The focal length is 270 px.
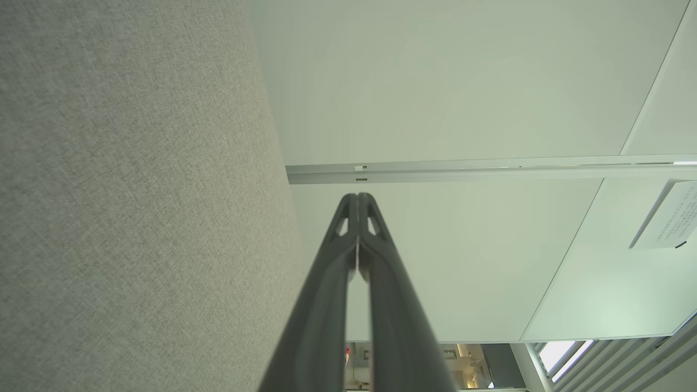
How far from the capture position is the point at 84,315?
0.130 m

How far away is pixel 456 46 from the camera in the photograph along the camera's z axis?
1.939ft

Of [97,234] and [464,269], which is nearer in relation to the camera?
[97,234]

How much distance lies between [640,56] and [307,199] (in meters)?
0.924

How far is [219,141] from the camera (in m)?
0.254

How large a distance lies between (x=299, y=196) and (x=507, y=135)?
62.7 cm

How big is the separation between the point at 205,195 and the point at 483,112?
25.83 inches

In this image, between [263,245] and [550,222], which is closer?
[263,245]

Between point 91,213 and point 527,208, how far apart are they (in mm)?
950

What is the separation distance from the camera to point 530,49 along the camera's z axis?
1.908 ft

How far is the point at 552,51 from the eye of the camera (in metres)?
0.580

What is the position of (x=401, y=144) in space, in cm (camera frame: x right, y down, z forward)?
(14.1, -11.1, 73.4)

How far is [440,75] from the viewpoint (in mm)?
628

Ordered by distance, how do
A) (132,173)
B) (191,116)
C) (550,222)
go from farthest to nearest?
(550,222)
(191,116)
(132,173)

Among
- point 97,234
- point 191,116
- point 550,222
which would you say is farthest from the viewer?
point 550,222

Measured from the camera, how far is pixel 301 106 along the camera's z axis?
0.703m

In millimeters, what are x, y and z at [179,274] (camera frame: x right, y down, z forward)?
(-129, 68, 196)

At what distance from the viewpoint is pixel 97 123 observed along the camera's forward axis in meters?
0.139

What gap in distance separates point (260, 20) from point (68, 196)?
0.614 metres

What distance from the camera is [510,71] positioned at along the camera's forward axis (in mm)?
605

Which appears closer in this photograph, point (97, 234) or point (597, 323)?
point (97, 234)

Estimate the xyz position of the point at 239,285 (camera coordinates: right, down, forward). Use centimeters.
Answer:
(-11.9, 10.9, 28.0)

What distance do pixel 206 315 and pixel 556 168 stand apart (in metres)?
0.861
